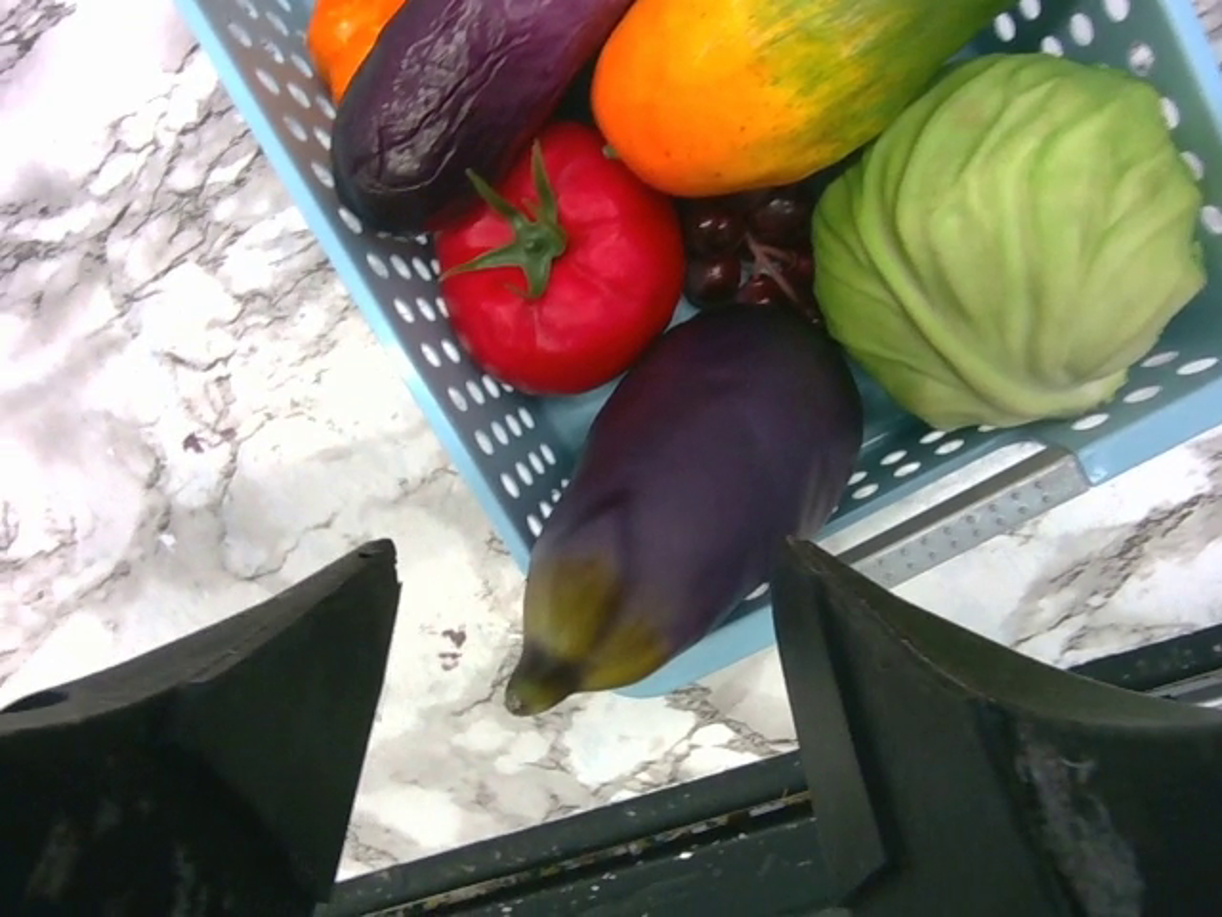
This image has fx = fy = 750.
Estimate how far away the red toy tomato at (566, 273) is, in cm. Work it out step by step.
Physical size ≈ 6.5 cm
Edges: (477, 190), (643, 346)
Apparent size = √((643 - 477)² + (346 - 190)²) = 228 px
Distance from the camera = focal length × physical size / apparent size = 750 × 6.5 / 228 = 21.4 cm
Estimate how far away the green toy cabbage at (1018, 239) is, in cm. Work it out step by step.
Physical size ≈ 8.3 cm
Edges: (898, 118), (1137, 358)
Apparent size = √((1137 - 898)² + (358 - 118)²) = 339 px
Distance from the camera = focal length × physical size / apparent size = 750 × 8.3 / 339 = 18.4 cm
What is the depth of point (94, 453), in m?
0.32
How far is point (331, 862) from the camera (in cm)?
11.5
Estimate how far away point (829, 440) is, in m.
0.21
